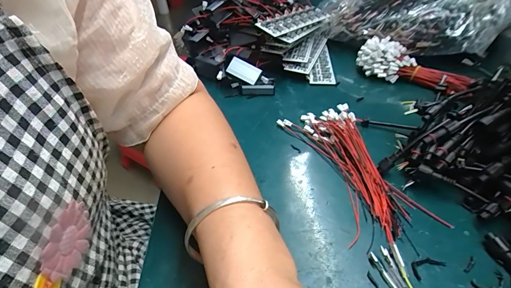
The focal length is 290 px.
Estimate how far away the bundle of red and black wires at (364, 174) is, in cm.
31.7
